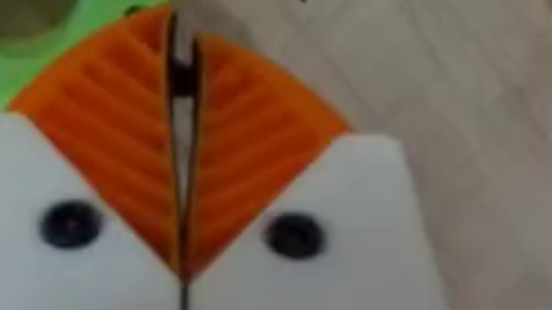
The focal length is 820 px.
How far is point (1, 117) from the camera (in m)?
0.16
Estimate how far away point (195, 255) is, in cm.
14.3
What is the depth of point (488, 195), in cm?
31.5
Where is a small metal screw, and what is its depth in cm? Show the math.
Position in the image: (70, 226)
Edges: (41, 225), (99, 225)
Size in the image = 99 - 41 = 58 px
Physical size: about 1.0 cm
Distance from the camera = focal length * physical size / size in the image = 820 * 1.0 / 58 = 14.1 cm
